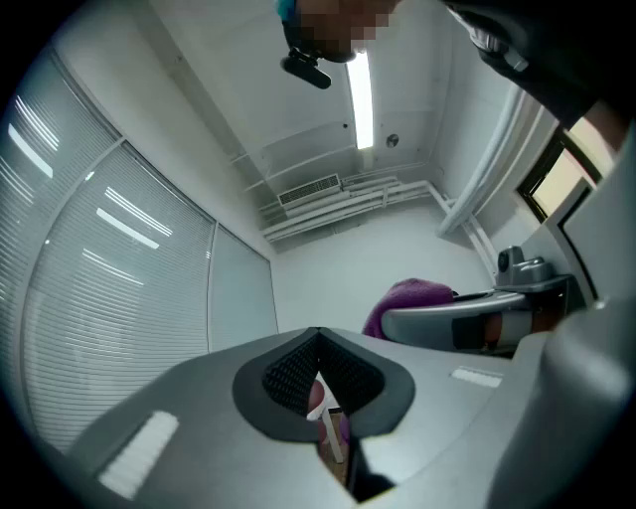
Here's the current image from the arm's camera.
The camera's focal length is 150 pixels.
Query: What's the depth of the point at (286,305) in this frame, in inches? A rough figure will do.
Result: 80 inches.
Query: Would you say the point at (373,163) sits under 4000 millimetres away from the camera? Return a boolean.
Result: True
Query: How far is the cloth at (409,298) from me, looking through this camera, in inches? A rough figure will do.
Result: 4 inches.
